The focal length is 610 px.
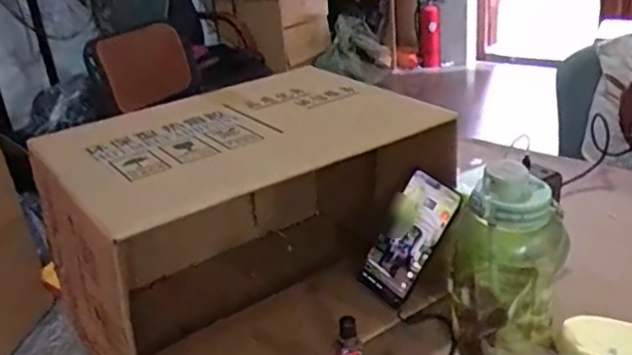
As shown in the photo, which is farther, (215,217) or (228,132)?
(215,217)

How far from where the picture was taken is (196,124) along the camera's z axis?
0.670 meters

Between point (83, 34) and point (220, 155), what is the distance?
1745mm

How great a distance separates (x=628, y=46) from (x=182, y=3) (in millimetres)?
1874

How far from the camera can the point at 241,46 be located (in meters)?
2.529

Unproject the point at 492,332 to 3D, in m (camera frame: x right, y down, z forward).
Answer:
(0.191, 0.167, 0.658)

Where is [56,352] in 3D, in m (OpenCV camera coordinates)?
(-0.773, 0.521, 1.816)

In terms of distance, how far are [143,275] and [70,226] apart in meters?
0.258

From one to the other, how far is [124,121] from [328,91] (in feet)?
0.808

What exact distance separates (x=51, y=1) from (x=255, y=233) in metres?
1.456

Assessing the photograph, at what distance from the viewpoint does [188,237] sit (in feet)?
2.742

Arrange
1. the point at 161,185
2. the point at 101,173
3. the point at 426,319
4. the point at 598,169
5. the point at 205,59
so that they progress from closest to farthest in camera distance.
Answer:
the point at 161,185 → the point at 101,173 → the point at 426,319 → the point at 598,169 → the point at 205,59

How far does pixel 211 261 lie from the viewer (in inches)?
34.66

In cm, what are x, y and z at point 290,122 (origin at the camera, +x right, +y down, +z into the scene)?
(-2.7, -6.0, 65.7)

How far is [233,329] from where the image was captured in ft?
2.300

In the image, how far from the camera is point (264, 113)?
2.269ft

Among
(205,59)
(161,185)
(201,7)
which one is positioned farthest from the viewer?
(201,7)

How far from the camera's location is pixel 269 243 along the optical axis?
0.913 meters

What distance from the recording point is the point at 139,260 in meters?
0.795

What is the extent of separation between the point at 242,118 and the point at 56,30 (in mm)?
1590

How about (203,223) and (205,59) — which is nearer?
(203,223)

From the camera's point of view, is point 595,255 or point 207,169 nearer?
point 207,169

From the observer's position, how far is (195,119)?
2.240 ft
